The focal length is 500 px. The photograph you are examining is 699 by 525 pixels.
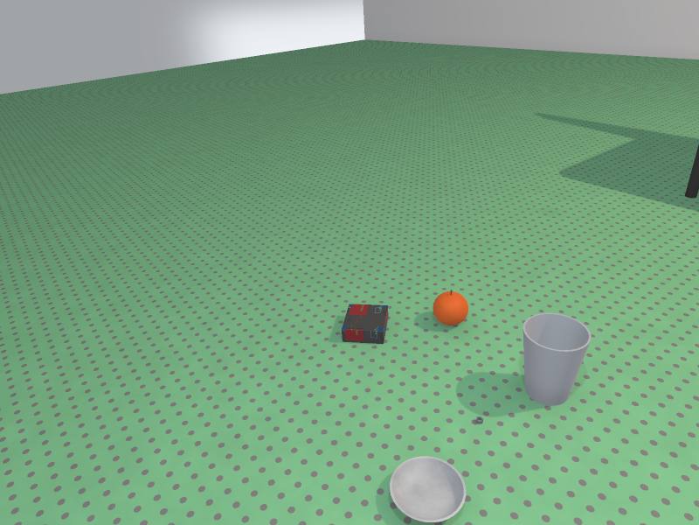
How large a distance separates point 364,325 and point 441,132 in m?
1.404

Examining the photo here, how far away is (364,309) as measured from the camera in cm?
95.7

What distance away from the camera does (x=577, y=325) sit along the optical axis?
0.744 m

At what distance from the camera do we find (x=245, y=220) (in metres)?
1.438

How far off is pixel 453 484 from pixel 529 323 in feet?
0.868

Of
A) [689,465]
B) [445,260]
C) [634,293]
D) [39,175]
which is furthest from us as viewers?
[39,175]

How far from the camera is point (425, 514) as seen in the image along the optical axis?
2.002ft

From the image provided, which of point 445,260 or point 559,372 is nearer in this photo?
point 559,372

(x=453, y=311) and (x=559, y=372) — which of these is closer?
(x=559, y=372)

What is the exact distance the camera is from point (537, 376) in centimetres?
73.5

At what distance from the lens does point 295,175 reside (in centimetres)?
174.8

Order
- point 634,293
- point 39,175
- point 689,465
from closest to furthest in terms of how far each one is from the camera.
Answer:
point 689,465, point 634,293, point 39,175

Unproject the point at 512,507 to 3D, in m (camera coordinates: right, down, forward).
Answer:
(0.199, 0.299, 0.616)

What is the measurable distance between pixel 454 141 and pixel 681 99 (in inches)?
47.38

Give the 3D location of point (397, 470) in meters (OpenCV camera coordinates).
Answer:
(0.061, 0.267, 0.649)

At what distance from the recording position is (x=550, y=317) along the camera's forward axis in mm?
766

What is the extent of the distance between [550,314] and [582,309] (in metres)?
0.240

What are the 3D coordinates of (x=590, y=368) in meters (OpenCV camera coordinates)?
(0.390, 0.172, 0.818)

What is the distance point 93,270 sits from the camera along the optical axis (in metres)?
1.228

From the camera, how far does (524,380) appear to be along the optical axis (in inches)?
30.78

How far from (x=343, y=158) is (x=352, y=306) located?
102.3cm

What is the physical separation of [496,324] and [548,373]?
0.732ft

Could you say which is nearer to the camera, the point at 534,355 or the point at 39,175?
the point at 534,355
